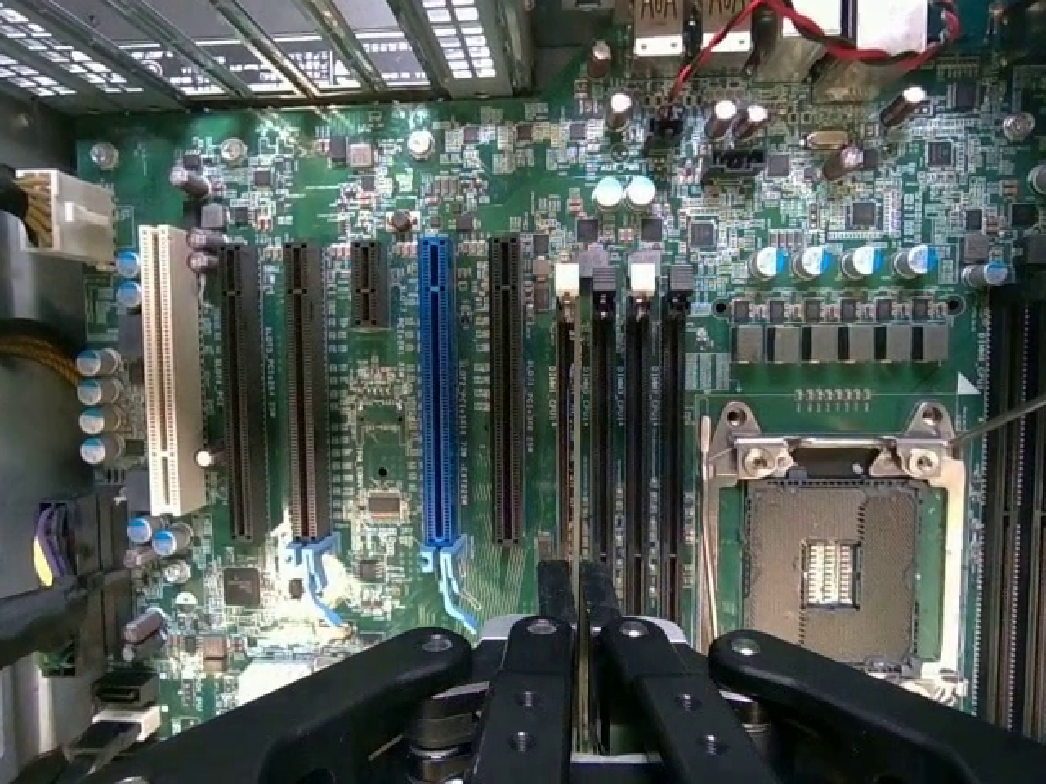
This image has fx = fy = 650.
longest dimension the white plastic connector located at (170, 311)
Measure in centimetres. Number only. 8.3
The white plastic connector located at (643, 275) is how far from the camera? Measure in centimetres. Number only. 17.1
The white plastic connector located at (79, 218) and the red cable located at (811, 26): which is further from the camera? white plastic connector
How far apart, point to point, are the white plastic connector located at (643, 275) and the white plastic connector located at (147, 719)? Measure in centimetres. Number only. 20.5
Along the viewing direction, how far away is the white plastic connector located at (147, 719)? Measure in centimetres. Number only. 20.2
